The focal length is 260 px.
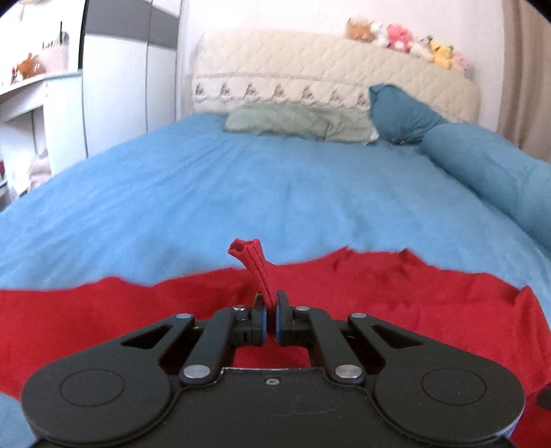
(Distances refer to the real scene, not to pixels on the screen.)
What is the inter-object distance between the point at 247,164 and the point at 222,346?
580 millimetres

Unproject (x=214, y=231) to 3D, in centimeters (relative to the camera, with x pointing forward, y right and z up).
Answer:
(34.4, -7.9, 1.1)

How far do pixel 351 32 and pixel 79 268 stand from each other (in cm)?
167.2

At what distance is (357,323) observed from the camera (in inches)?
3.58

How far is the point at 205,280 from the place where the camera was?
25.4 centimetres

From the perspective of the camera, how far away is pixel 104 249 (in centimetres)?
28.6

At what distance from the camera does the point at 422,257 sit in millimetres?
325

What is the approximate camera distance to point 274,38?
1.142 m

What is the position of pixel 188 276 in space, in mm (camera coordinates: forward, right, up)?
(257, -87, -38)

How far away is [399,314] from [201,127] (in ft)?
3.453

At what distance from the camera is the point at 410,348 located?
67 millimetres

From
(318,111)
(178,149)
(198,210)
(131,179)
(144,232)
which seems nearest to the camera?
(144,232)

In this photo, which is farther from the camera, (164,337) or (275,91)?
(275,91)

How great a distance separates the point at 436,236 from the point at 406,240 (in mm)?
72

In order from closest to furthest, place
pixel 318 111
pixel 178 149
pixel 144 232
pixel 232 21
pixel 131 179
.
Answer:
pixel 144 232, pixel 131 179, pixel 178 149, pixel 318 111, pixel 232 21

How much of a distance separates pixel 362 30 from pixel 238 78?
2.679 feet

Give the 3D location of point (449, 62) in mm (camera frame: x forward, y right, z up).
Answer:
(1044, 1133, 1140)

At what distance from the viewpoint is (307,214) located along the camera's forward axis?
0.408 meters

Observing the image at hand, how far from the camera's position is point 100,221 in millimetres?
339

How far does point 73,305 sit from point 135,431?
0.238 meters

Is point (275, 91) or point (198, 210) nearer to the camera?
point (198, 210)

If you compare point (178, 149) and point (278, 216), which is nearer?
point (278, 216)

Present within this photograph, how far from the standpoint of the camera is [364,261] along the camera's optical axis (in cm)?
30.0
